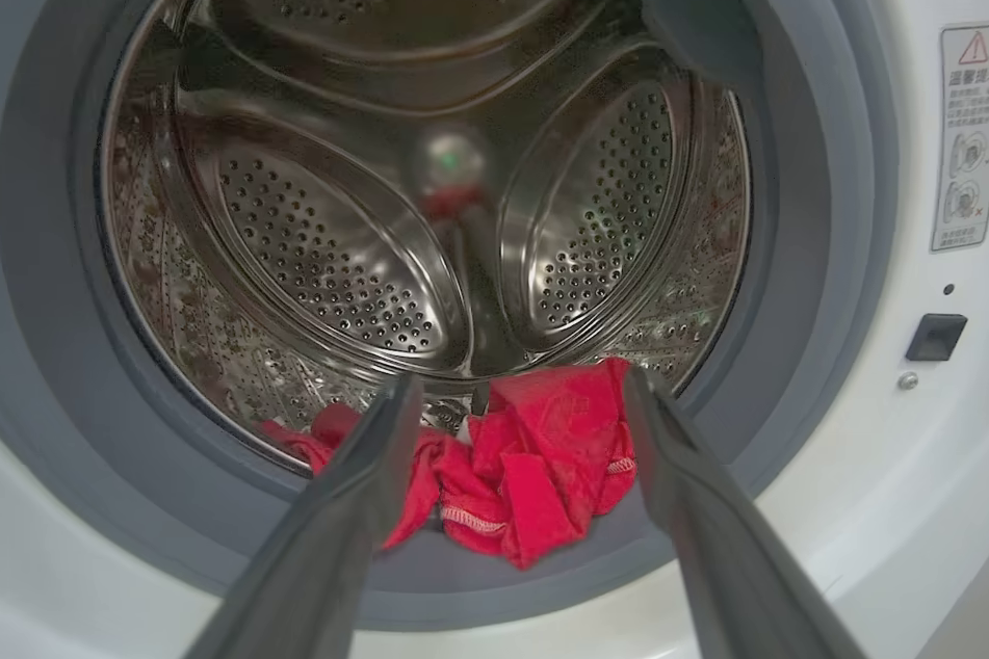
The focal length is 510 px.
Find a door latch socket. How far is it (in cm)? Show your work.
Pixel: (933, 336)
Endpoints: (925, 361), (946, 314)
Size in pixels = sqrt((946 - 925)^2 + (361 - 314)^2) = 51 px
Physical size: about 2.1 cm
Depth = focal length * physical size / size in pixels = 510 * 2.1 / 51 = 21.0 cm
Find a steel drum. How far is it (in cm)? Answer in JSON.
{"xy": [342, 234], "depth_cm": 50.6}
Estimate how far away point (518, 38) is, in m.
0.42
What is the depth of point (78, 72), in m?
0.15
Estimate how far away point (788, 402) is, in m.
0.21
